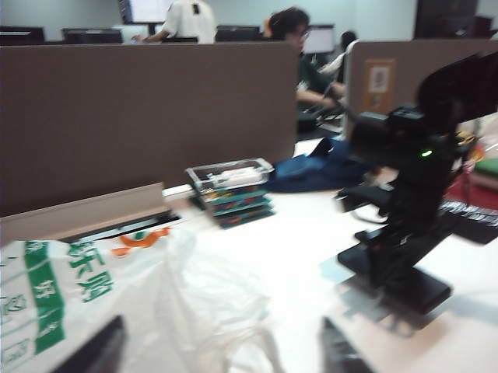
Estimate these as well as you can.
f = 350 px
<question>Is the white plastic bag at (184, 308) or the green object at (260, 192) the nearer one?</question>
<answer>the white plastic bag</answer>
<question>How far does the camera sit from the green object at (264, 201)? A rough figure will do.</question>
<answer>approximately 748 millimeters</answer>
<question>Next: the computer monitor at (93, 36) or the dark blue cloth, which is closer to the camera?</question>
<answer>the dark blue cloth</answer>
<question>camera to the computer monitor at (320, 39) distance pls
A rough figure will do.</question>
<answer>approximately 5492 millimeters</answer>
